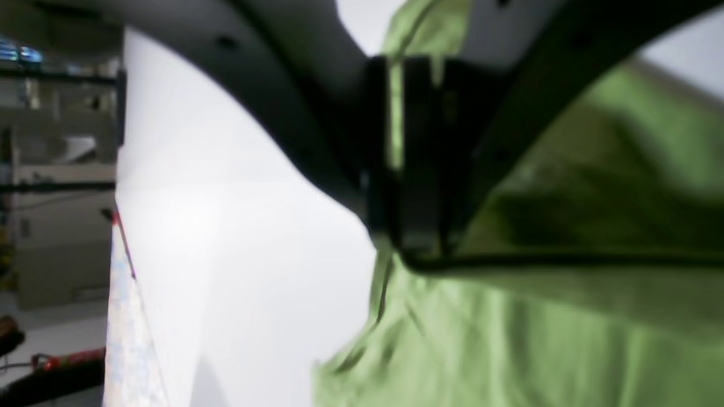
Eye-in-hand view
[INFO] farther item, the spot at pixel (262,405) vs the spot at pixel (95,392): the spot at pixel (95,392)
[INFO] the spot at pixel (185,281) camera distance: 632 millimetres
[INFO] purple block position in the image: not in view
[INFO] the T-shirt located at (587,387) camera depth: 150 millimetres
